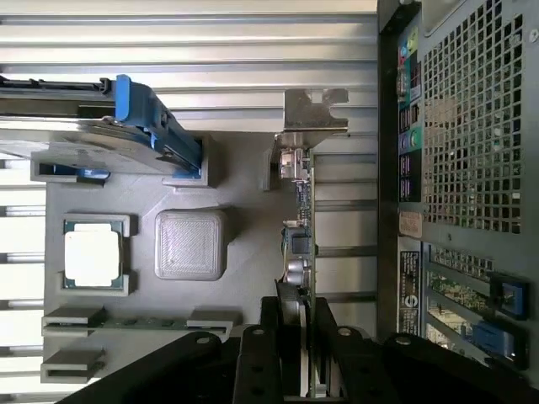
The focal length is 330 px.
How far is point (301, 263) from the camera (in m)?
0.144
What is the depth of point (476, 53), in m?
0.163
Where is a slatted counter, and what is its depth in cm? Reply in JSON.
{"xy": [210, 50], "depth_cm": 27.9}
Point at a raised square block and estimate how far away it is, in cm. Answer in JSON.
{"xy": [189, 244], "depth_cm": 13.2}
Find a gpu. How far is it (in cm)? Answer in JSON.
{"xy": [301, 240], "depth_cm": 14.5}
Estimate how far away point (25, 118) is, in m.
0.123
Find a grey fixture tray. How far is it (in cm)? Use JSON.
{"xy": [143, 189], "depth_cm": 27.2}
